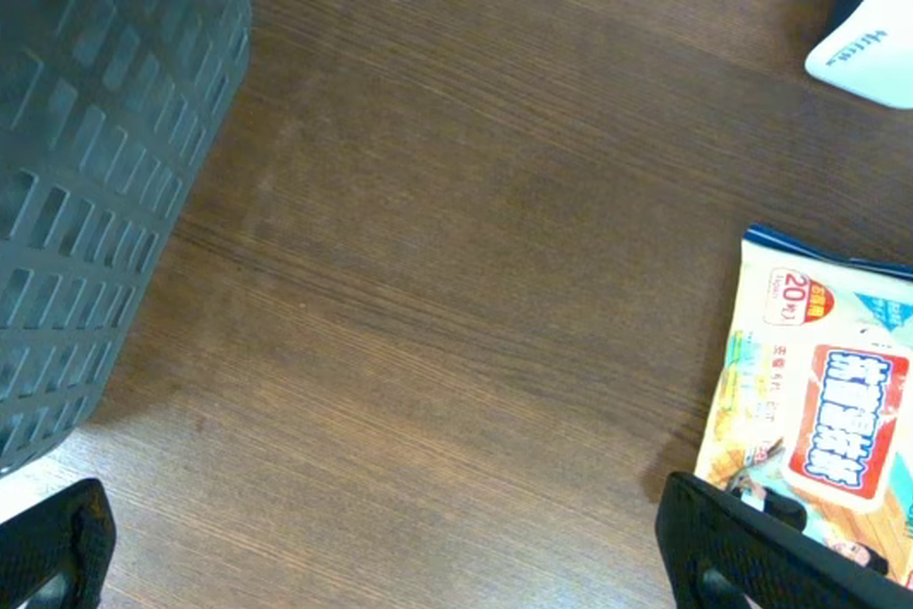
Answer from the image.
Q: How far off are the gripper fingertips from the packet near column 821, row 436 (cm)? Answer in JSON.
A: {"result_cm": 38.6}
